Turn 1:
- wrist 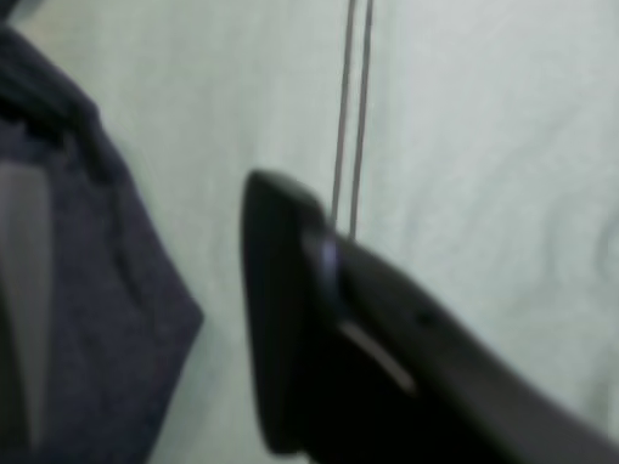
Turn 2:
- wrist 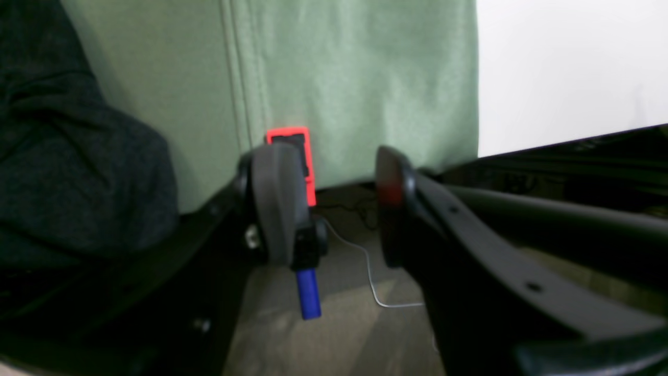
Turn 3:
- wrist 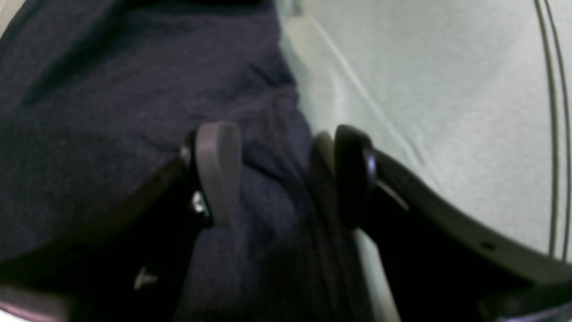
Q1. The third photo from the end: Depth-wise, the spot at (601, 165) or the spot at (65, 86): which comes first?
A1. The spot at (65, 86)

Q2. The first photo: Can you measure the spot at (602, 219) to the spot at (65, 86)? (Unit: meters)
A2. 0.199 m

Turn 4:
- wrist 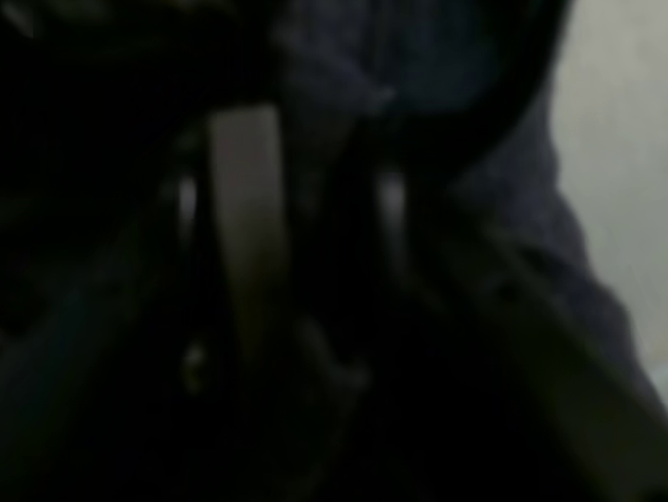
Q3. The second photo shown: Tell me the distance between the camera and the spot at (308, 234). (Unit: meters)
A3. 0.160 m

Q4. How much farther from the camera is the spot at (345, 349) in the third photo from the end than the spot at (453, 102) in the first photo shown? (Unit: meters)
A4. 0.779 m

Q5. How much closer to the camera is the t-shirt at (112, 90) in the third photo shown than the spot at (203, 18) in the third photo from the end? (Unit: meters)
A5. 0.044 m

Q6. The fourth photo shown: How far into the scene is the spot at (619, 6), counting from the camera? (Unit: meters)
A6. 0.244 m

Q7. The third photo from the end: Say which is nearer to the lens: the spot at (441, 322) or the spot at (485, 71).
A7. The spot at (441, 322)

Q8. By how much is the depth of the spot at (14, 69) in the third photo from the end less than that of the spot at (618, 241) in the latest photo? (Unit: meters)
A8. 0.080 m

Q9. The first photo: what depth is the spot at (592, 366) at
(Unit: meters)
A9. 0.262 m

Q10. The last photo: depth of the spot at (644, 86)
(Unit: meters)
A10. 0.241 m

